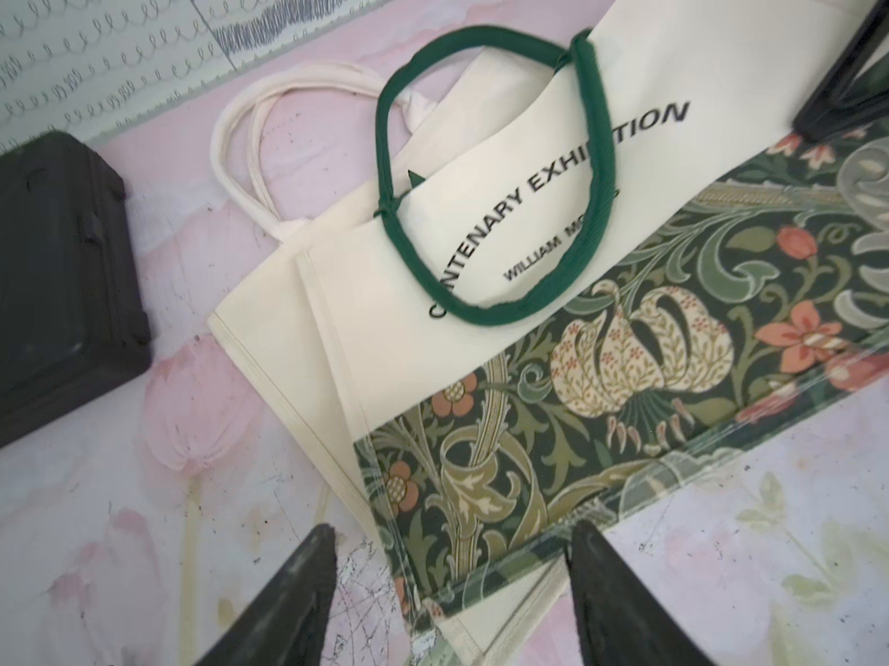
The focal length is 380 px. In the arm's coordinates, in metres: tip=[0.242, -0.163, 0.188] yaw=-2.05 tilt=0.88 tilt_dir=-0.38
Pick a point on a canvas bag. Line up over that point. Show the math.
Canvas bag: at (639, 345)
Where the gripper would land: (480, 521)
Error right in the image ≈ 0.088 m
Error up in the image ≈ 0.078 m
Image right, in the arm's axes = (cos(yaw), sin(yaw)) = (cos(-2.05), sin(-2.05)) = (-0.461, -0.887)
Image up, in the arm's axes = (-sin(yaw), cos(yaw)) = (0.887, -0.461)
Move = error right · image right + error up · image up = 0.088 · (-0.461, -0.887) + 0.078 · (0.887, -0.461) = (0.029, -0.114) m
Target = tip + move = (0.242, -0.163) + (0.029, -0.114) = (0.271, -0.277) m
Distance to move = √(0.029² + (-0.114)²) = 0.118 m
Lined up to begin with (within 0.02 m)? 0.118 ≥ 0.02, so no
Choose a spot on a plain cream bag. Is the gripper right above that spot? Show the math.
Plain cream bag: at (269, 328)
Where the gripper would land: (480, 521)
Error right in the image ≈ -0.177 m
Error up in the image ≈ 0.137 m
Image right, in the arm's axes = (cos(yaw), sin(yaw)) = (cos(-2.05), sin(-2.05)) = (-0.461, -0.887)
Image up, in the arm's axes = (-sin(yaw), cos(yaw)) = (0.887, -0.461)
Move = error right · image right + error up · image up = -0.177 · (-0.461, -0.887) + 0.137 · (0.887, -0.461) = (0.203, 0.094) m
Target = tip + move = (0.242, -0.163) + (0.203, 0.094) = (0.445, -0.069) m
Distance to move = √(0.203² + 0.094²) = 0.224 m
Lined up (within 0.02 m)? 0.224 ≥ 0.02, so no
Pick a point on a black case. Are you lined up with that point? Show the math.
Black case: at (18, 294)
Where the gripper would land: (480, 521)
Error right in the image ≈ -0.338 m
Error up in the image ≈ 0.143 m
Image right, in the arm's axes = (cos(yaw), sin(yaw)) = (cos(-2.05), sin(-2.05)) = (-0.461, -0.887)
Image up, in the arm's axes = (-sin(yaw), cos(yaw)) = (0.887, -0.461)
Move = error right · image right + error up · image up = -0.338 · (-0.461, -0.887) + 0.143 · (0.887, -0.461) = (0.283, 0.234) m
Target = tip + move = (0.242, -0.163) + (0.283, 0.234) = (0.525, 0.071) m
Distance to move = √(0.283² + 0.234²) = 0.367 m
Lined up (within 0.02 m)? 0.367 ≥ 0.02, so no
